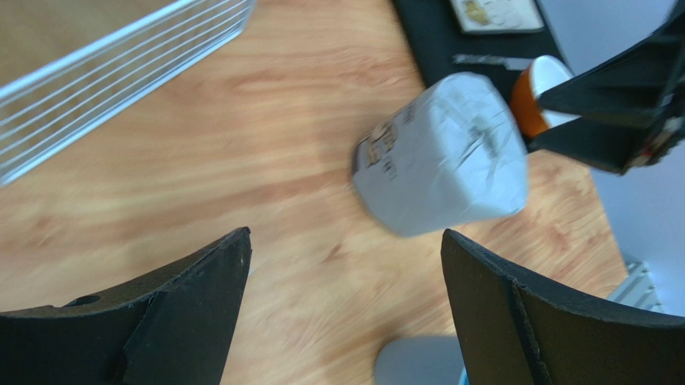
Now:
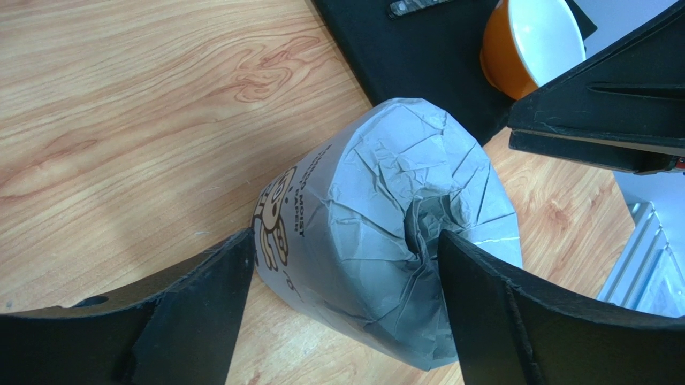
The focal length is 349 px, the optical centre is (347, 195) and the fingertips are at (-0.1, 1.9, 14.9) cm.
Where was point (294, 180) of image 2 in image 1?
[395, 121]
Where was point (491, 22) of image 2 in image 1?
[517, 85]
